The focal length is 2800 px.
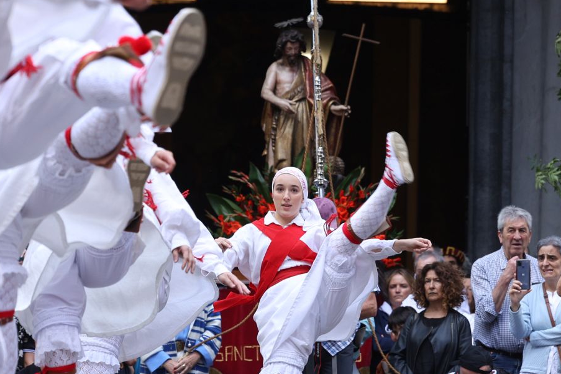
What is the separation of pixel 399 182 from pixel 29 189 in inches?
165

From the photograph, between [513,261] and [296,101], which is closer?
[513,261]

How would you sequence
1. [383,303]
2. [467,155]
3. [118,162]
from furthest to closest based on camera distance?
[467,155] → [383,303] → [118,162]

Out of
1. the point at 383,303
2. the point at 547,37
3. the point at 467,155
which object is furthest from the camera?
the point at 467,155

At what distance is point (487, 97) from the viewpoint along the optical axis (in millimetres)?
27924

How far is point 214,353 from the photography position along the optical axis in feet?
59.8

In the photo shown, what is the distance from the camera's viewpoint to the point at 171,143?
35547 millimetres

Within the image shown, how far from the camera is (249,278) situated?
56.4 feet

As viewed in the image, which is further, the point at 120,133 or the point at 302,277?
the point at 302,277

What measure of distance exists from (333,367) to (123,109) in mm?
7997

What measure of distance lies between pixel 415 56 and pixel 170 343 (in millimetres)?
17616

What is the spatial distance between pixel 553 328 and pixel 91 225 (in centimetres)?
521

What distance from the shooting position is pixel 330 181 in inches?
812

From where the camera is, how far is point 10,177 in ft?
36.4

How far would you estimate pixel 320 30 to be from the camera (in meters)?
32.3

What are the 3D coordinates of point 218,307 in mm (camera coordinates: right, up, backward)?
(-390, -754, -17544)

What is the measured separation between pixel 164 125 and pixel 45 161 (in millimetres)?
2055

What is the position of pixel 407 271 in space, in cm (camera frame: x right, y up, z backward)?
(95, -64, -2105)

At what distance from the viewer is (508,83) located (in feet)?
90.6

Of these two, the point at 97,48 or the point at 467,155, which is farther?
the point at 467,155

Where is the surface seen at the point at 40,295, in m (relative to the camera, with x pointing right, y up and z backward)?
(-1.12, -0.50, -13.02)

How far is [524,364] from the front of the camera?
667 inches

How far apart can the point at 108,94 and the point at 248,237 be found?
752 centimetres
